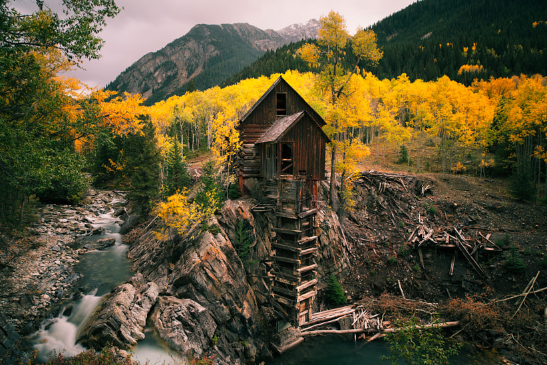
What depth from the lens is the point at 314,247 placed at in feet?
58.2

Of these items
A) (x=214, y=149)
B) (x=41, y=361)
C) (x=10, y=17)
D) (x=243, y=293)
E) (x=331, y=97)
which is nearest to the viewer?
(x=10, y=17)

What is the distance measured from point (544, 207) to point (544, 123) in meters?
11.2

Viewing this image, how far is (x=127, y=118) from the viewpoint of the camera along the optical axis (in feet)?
57.4

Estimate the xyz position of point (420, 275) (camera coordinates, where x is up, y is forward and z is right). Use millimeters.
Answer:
(-7638, 21567, 12079)

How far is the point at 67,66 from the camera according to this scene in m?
15.7

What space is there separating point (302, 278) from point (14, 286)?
57.0ft

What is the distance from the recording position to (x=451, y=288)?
2061 centimetres

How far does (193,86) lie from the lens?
7685 centimetres

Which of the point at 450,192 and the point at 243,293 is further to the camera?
the point at 450,192

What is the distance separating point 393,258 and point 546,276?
9.55 m

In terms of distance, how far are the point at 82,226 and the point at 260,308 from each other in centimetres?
2144

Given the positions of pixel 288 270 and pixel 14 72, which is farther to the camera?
pixel 288 270

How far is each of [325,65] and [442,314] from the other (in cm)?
2105

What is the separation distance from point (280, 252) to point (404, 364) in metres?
9.50

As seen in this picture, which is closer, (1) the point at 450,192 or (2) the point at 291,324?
(2) the point at 291,324

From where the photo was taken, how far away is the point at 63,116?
12213mm

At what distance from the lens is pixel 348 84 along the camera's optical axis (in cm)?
2210

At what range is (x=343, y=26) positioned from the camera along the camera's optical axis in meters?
21.4

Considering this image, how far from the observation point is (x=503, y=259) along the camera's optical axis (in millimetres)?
20475

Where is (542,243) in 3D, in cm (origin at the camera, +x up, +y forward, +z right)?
(-468, 2056, 2065)

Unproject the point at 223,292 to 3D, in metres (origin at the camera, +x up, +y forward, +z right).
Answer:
(-6.12, 14.19, -2.83)

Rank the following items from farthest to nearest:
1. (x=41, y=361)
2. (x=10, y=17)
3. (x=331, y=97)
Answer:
(x=331, y=97), (x=41, y=361), (x=10, y=17)
